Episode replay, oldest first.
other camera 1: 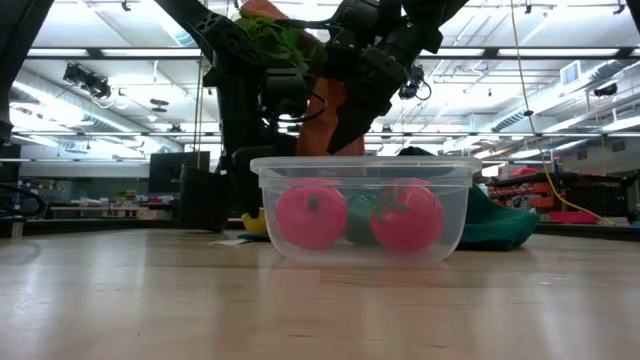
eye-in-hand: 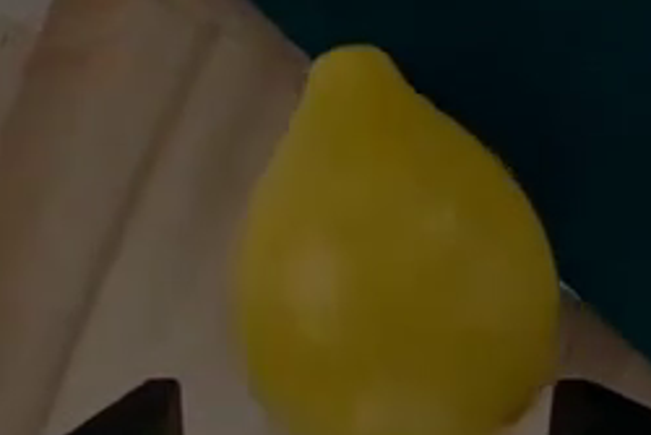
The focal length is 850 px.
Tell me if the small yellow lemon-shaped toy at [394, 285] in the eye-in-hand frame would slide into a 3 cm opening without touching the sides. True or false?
False.

